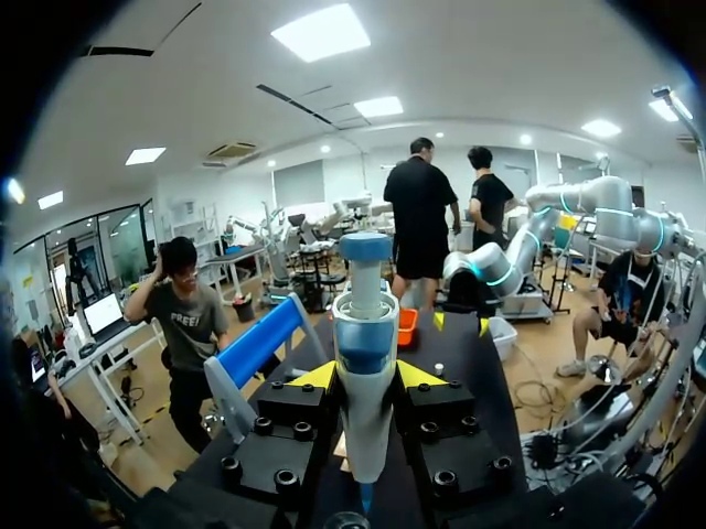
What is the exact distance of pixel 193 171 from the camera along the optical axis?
141.77 inches

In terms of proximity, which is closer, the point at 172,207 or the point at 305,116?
the point at 305,116

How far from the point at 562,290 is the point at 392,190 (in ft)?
7.26

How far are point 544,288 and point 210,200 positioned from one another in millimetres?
6469

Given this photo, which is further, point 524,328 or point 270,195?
point 270,195

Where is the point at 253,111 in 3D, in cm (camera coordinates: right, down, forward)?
(-136.6, -201.8, 210.6)

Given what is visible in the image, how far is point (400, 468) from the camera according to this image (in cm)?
33.8

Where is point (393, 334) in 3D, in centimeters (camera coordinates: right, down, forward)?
(1.1, 2.2, 8.8)

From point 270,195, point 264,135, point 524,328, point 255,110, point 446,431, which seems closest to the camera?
point 446,431

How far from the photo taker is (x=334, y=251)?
2600 millimetres

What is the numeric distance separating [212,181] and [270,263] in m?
3.10

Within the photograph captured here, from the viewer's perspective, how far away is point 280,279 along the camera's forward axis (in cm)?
300.4

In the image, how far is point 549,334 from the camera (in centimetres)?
171.9

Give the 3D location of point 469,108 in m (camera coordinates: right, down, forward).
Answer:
(1.535, -2.460, 2.529)

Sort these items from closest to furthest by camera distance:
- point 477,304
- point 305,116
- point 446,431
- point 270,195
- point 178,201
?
point 446,431, point 477,304, point 305,116, point 178,201, point 270,195

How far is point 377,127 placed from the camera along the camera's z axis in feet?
10.95

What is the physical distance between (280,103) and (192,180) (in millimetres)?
3033

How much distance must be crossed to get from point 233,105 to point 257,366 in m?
2.81

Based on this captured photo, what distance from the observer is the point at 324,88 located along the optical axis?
1944 millimetres

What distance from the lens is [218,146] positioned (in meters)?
2.86

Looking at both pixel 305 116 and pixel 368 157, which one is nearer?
pixel 305 116

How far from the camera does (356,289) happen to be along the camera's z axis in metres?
0.08

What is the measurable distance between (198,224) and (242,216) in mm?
1355
